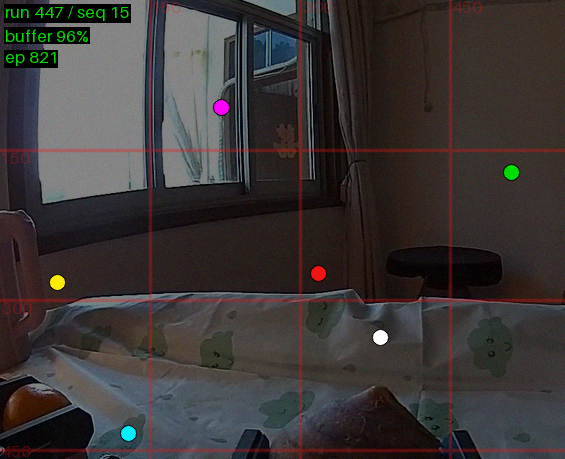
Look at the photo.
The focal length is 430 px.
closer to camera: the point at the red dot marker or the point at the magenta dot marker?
the point at the magenta dot marker
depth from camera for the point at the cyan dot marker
approx. 0.31 meters
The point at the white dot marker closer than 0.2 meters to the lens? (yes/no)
no
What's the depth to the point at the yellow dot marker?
approx. 1.26 meters
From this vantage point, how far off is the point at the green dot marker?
approx. 2.17 meters
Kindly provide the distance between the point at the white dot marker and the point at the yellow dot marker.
approx. 1.20 meters
